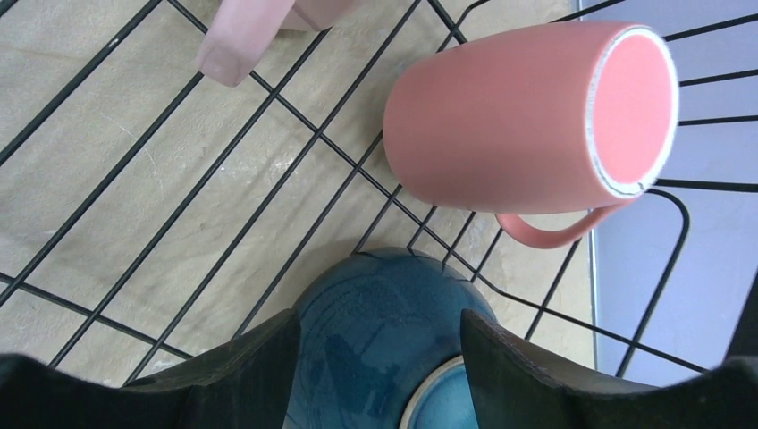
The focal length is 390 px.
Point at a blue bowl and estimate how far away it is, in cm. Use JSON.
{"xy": [380, 307], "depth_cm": 16.5}
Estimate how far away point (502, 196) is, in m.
0.157
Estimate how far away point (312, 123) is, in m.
0.197
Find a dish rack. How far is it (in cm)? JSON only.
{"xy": [17, 281], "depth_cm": 13.6}
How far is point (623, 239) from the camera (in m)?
0.375
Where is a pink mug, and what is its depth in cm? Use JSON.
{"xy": [530, 116], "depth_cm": 13.0}
